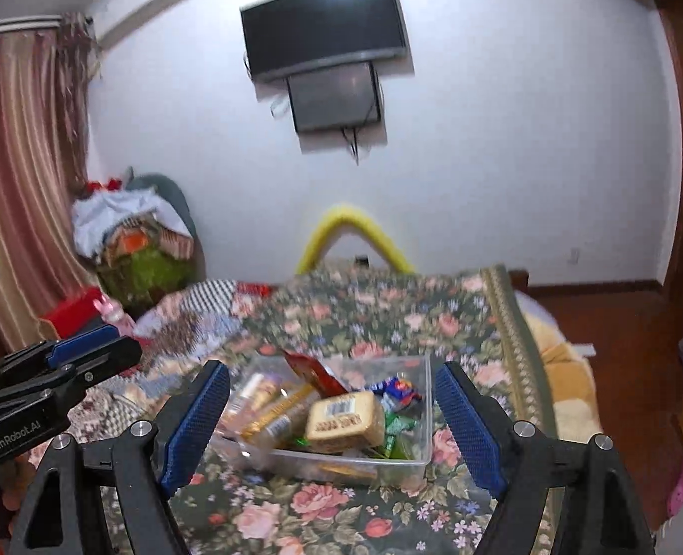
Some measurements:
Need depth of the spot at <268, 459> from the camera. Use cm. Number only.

30.7

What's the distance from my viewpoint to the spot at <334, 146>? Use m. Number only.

1.387

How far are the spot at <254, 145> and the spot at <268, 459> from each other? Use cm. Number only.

148.8

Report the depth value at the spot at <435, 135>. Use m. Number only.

1.278

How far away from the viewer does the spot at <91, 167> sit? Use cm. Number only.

156.3

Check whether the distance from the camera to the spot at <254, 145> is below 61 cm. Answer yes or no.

no

